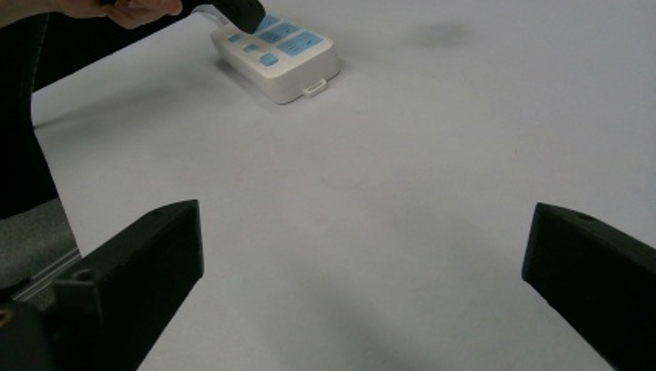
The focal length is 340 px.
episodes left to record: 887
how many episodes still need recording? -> 887 episodes
Along the viewing direction, how far away is pixel (251, 308)? A rough figure will do. -> about 18 cm
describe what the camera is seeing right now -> A pale tabletop with a white device with blue patches near the top left, a hand and a dark object beside it, and two black gripper fingers at the sides.
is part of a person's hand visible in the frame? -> Yes, part of a hand shows at the top left.
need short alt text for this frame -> Gripper view of a mostly bare pale table with a white and blue device near the far edge.
